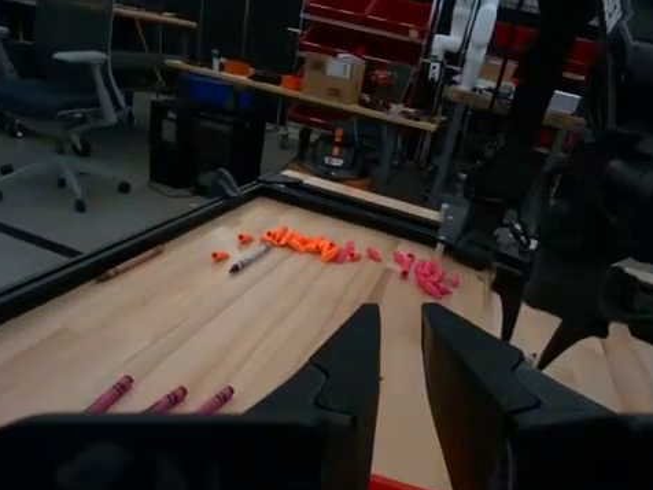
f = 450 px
From where this photo was taken, how far away is the spot at <268, 37> in m?
Answer:
4.21
From where this photo was taken, how far away is the spot at <615, 113> in m?
Answer:
0.29
From where this photo was taken, how far away is the spot at <548, 213> in m?
Answer:
0.34
From where this photo was taken, how far away is the spot at <327, 85> in m?
Answer:
2.71
From where this photo was taken, how far away is the spot at <179, 280> in m?
Answer:
0.48
